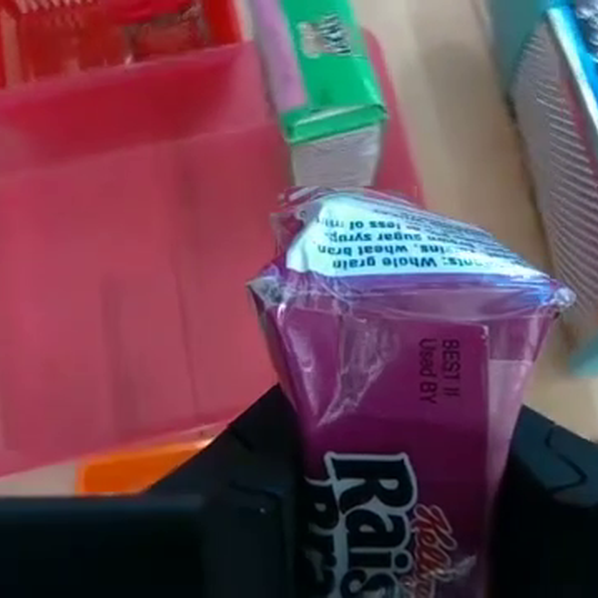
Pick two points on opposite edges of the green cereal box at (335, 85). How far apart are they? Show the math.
Actual size ≈ 4.0 cm
Edges: (273, 102), (375, 75)
Apparent size = sqrt((375 - 273)^2 + (102 - 75)^2) = 106 px
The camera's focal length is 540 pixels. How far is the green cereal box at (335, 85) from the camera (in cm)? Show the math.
Distance = focal length * actual size / apparent size = 540 * 4.0 / 106 = 20.4 cm
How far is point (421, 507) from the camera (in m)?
0.068
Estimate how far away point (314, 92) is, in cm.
20.1
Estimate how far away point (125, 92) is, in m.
0.284
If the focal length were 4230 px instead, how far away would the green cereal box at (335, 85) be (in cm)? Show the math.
Distance = focal length * actual size / apparent size = 4230 * 4.0 / 106 = 159.6 cm
